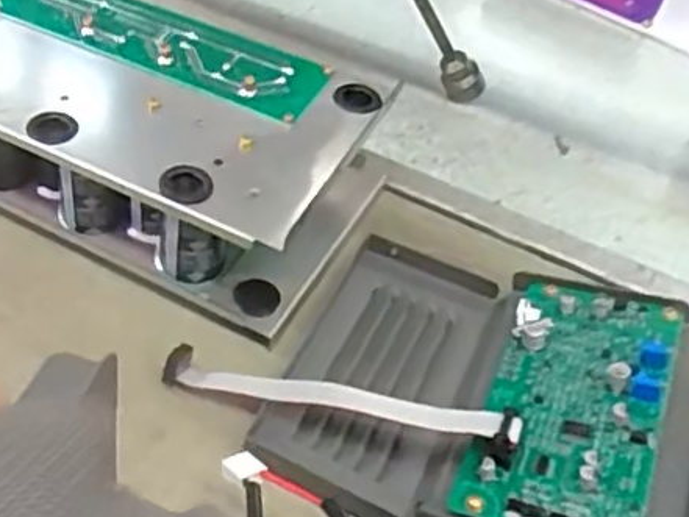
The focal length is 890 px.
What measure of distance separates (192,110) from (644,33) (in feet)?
1.40

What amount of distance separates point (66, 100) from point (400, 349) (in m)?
0.22

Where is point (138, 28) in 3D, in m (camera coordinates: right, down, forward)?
(-0.123, -0.138, 0.516)

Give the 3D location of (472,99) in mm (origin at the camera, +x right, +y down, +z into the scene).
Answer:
(84, -110, 629)

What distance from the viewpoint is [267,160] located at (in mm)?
452

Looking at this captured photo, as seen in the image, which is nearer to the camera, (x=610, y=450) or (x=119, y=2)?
(x=610, y=450)

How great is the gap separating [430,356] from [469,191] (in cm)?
13.6

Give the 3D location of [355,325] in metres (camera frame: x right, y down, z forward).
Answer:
(0.003, 0.033, 0.466)

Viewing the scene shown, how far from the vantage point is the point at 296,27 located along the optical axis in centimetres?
69.4

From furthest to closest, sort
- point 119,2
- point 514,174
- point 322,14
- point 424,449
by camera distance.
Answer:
point 322,14 > point 514,174 > point 119,2 > point 424,449

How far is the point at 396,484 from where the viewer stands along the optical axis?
41.2 cm

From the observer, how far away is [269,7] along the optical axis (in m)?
0.71

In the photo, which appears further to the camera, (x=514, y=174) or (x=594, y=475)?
(x=514, y=174)

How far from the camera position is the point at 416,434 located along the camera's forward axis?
42.5cm

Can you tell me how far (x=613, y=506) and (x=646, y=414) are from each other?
48 millimetres

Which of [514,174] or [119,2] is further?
[514,174]

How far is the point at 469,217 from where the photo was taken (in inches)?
21.52

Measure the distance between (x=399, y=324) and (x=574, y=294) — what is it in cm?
8.4

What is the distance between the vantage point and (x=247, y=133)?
46.1cm

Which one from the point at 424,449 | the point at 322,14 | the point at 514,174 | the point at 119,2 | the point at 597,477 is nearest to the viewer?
the point at 597,477

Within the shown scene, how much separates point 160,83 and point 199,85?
0.02 metres

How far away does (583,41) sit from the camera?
75.3 centimetres

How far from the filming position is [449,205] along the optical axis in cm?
55.0
